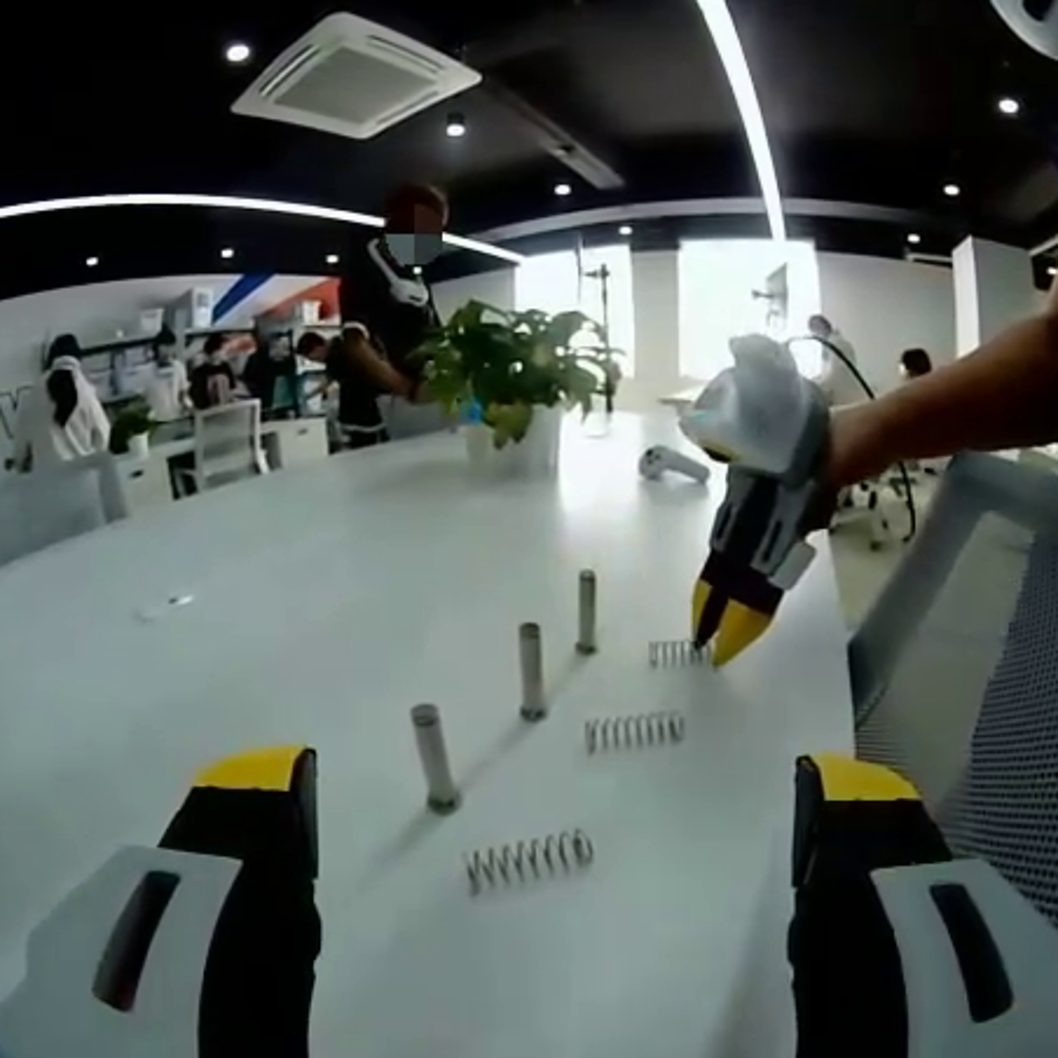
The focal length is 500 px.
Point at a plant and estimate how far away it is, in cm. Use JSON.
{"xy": [509, 363], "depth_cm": 80.7}
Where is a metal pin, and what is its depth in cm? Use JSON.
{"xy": [445, 797], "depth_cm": 20.2}
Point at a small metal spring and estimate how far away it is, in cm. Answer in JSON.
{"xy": [534, 860], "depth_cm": 17.6}
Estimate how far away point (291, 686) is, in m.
0.289
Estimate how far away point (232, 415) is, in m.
2.350
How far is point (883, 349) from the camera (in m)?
3.921
